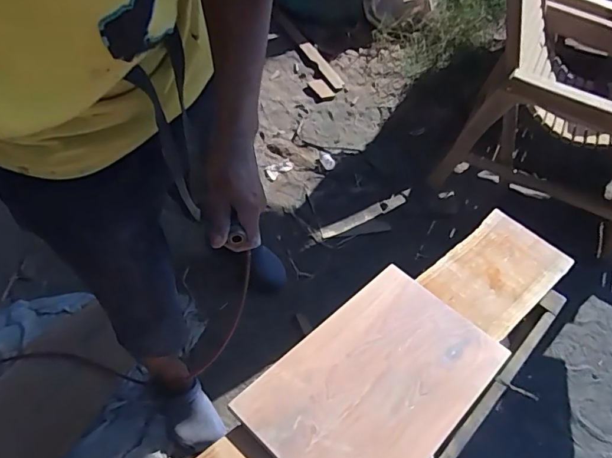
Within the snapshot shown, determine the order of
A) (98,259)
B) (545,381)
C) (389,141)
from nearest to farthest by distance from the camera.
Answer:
(98,259), (545,381), (389,141)

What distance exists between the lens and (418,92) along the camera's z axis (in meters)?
2.127

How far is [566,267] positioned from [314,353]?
1.961 feet

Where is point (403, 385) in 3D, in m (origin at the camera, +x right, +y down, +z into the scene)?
(0.167, 0.266, 0.755)

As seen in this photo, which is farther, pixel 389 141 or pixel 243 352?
pixel 389 141

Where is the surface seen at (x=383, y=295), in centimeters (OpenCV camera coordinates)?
(15.3, 13.0, 88.7)

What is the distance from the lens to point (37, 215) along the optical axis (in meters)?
0.623

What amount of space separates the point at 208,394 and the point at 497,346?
2.354ft

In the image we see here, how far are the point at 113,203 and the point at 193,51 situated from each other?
0.226 m

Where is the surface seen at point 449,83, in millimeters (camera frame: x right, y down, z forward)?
(673, -672, 2186)

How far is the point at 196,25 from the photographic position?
0.609 meters

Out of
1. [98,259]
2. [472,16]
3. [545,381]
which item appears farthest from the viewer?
[472,16]

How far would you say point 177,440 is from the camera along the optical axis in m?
1.074

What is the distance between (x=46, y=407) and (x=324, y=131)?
4.445 ft

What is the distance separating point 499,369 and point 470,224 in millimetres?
918

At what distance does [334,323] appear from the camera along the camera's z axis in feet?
2.759

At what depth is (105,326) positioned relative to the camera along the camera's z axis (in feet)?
4.233

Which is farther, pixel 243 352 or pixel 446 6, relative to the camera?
pixel 446 6

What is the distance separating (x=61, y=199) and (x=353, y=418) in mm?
523

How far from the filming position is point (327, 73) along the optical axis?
2162 mm

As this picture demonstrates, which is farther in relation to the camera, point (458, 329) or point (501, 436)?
point (501, 436)

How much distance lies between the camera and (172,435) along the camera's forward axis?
108.4 cm

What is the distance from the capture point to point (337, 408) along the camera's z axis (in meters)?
0.718
